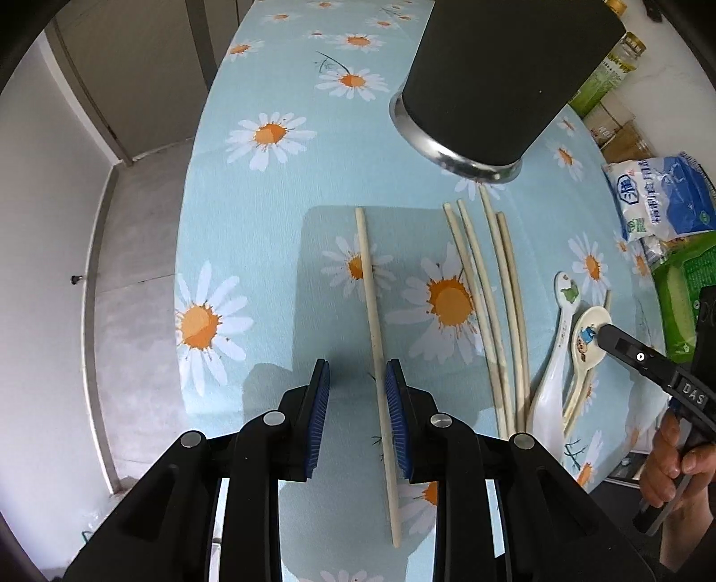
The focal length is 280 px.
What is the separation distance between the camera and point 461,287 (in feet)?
0.491

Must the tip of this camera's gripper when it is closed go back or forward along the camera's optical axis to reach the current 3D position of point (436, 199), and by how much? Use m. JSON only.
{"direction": "forward", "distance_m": 0.032}

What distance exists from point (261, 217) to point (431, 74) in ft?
0.452

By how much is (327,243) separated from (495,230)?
4.28 inches

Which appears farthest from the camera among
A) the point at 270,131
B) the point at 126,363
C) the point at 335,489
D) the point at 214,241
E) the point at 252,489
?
the point at 126,363

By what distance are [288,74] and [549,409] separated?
0.327 metres

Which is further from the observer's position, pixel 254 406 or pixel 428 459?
pixel 254 406

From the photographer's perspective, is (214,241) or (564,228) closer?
(214,241)

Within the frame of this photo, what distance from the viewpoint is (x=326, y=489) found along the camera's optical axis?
114mm

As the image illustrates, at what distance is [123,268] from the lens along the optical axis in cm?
94.5

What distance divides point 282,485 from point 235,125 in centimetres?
23.2

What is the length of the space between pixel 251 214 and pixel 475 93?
0.485 ft

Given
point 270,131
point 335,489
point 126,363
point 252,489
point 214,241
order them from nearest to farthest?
1. point 252,489
2. point 335,489
3. point 214,241
4. point 270,131
5. point 126,363

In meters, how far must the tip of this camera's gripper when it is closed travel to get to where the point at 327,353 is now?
0.018

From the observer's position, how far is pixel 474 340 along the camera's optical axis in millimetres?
143

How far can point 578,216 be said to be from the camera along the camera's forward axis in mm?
186

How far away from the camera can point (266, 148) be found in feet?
0.511

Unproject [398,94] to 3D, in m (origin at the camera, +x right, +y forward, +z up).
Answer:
(0.032, 0.181, 0.169)

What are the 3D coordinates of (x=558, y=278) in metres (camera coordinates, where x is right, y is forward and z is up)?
(0.142, 0.160, 0.015)

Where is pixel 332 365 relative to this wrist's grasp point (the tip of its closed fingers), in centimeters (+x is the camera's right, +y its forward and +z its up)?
(-1.3, 0.0, 0.3)

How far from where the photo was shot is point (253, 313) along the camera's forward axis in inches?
5.16

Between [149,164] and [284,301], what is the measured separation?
165.5cm

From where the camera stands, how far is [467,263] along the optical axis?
154mm

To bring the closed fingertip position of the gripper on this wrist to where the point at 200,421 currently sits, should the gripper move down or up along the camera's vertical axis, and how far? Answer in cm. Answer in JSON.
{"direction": "down", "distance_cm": 2.7}

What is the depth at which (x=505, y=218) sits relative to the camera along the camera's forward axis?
0.550 feet

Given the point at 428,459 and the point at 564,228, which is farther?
the point at 564,228

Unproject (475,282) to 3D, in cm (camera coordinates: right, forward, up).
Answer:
(6.7, 15.1, 1.0)
